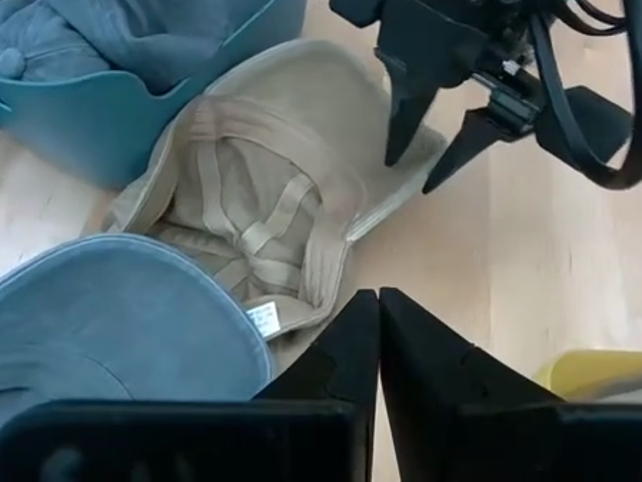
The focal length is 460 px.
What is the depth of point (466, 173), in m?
0.359
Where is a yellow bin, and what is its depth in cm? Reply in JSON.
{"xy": [582, 369], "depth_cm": 25.2}
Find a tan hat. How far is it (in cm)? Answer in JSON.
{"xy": [268, 186], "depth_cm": 31.5}
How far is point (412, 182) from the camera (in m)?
0.330
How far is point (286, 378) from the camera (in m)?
0.064
